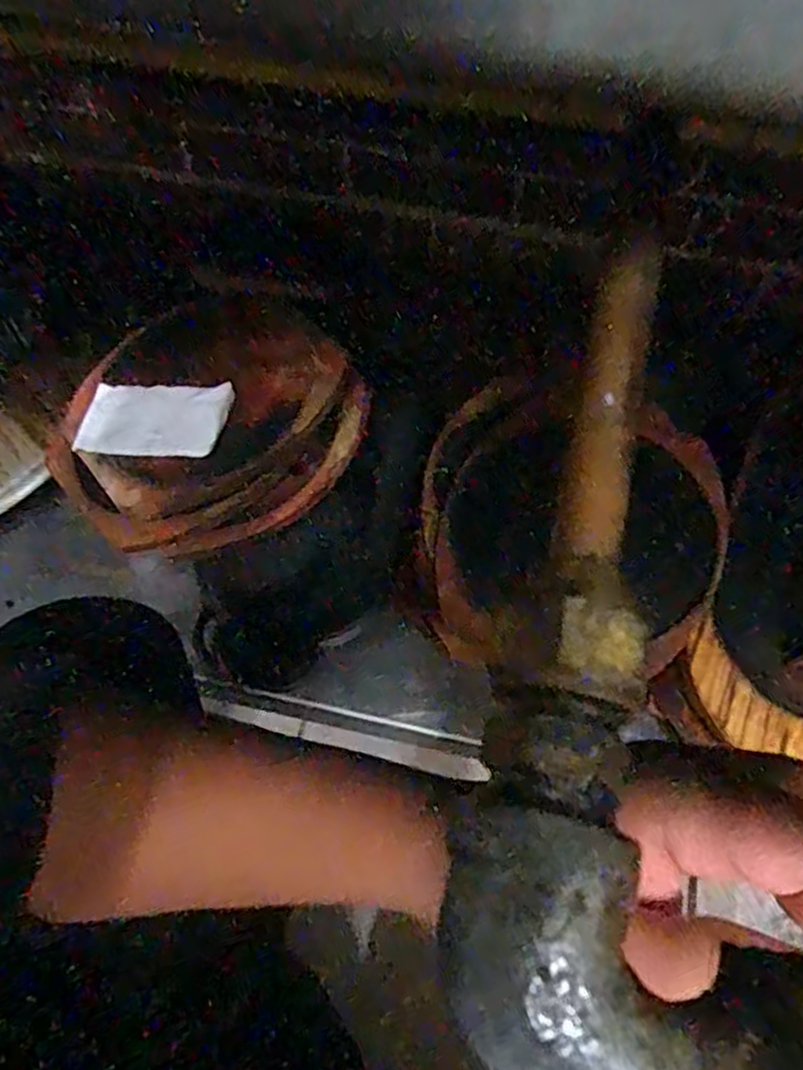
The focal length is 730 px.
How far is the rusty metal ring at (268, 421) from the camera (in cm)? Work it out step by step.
Edge pixels: (315, 324), (103, 538)
True size ≈ 26.4 cm
Size in the image = √((315 − 103)² + (538 − 324)²) = 301 px
Distance = focal length × true size / size in the image = 730 × 26.4 / 301 = 64.0 cm
